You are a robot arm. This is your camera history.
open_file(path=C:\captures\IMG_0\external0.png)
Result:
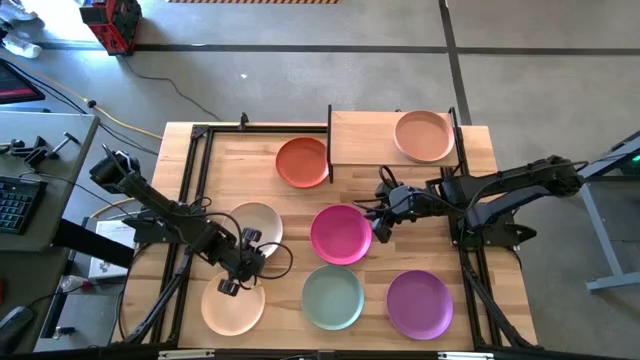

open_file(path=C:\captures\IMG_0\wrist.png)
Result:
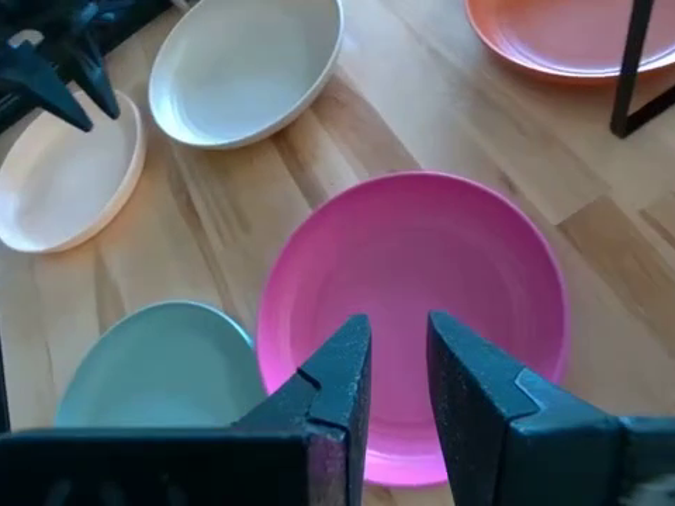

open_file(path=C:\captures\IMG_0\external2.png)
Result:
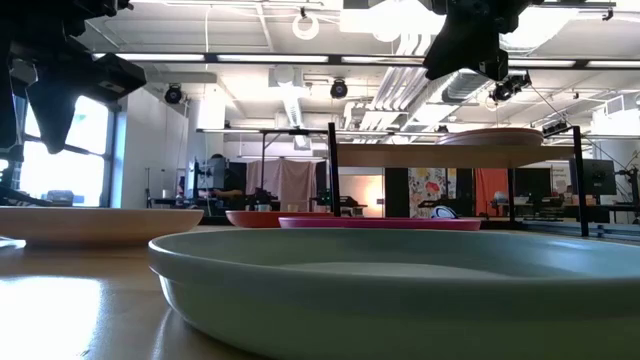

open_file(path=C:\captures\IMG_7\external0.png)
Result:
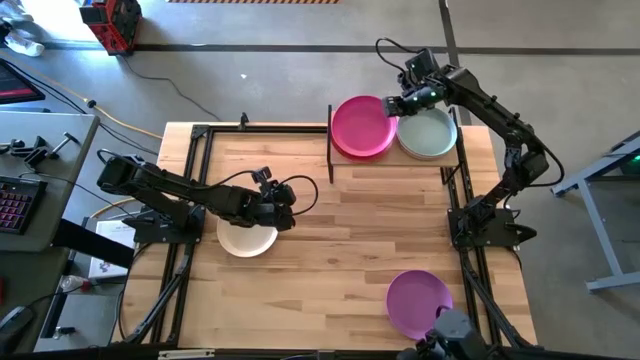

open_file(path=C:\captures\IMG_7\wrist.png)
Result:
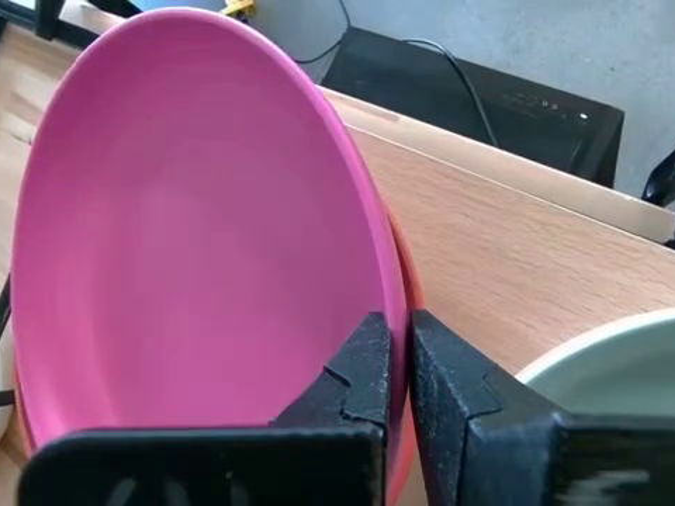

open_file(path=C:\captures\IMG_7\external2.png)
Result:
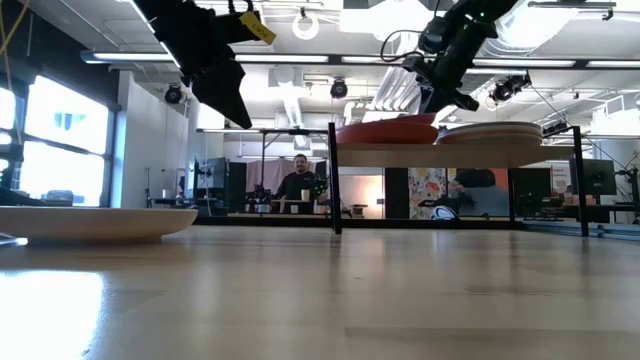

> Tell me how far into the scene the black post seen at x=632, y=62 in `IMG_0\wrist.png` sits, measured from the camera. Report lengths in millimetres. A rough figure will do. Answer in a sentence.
The image puts the black post seen at x=632, y=62 in `IMG_0\wrist.png` at a depth of 242 mm.
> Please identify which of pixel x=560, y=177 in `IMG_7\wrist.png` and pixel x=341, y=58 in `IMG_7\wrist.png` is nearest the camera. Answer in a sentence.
Depth-wise, of pixel x=560, y=177 in `IMG_7\wrist.png` and pixel x=341, y=58 in `IMG_7\wrist.png`, the nearer is pixel x=560, y=177 in `IMG_7\wrist.png`.
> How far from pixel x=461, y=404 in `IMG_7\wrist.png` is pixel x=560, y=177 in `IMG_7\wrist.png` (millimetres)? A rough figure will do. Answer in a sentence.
The Euclidean distance from pixel x=560, y=177 in `IMG_7\wrist.png` to pixel x=461, y=404 in `IMG_7\wrist.png` measures 283 mm.
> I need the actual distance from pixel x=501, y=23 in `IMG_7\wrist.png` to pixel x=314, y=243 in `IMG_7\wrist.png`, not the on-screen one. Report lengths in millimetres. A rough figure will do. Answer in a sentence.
The straight-line distance between pixel x=501, y=23 in `IMG_7\wrist.png` and pixel x=314, y=243 in `IMG_7\wrist.png` is 1212 mm.
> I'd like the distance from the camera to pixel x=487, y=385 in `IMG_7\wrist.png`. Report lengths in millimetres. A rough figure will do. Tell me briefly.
The depth of pixel x=487, y=385 in `IMG_7\wrist.png` is 67 mm.
